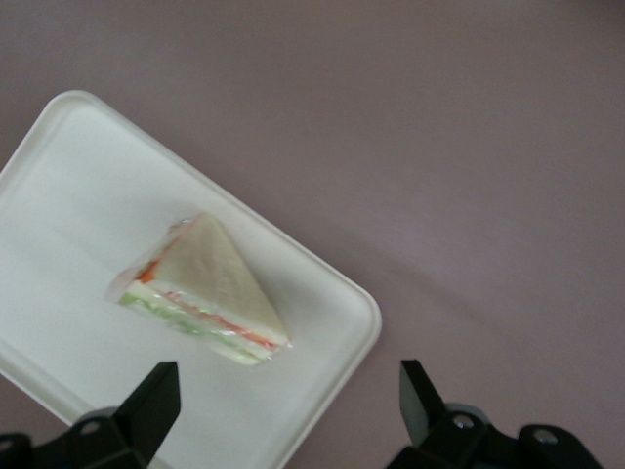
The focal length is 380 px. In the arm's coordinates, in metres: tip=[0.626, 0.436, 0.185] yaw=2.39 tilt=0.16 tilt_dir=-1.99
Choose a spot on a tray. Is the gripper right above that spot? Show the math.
Tray: pixel (92, 190)
Where the gripper would land: (319, 297)
Error right in the image ≈ -0.221 m
Error up in the image ≈ 0.107 m
Image right, in the arm's axes = (cos(yaw), sin(yaw)) = (cos(2.39), sin(2.39)) = (-0.731, 0.683)
Image up, in the arm's axes = (-sin(yaw), cos(yaw)) = (-0.683, -0.731)
Move = error right × image right + error up × image up = -0.221 × (-0.731, 0.683) + 0.107 × (-0.683, -0.731) = (0.088, -0.229) m
Goal = tip + move = (0.626, 0.436) + (0.088, -0.229) = (0.714, 0.207) m
Distance to move = √(0.088² + (-0.229)²) = 0.245 m
Lined up (within 0.02 m)? 0.245 ≥ 0.02, so no
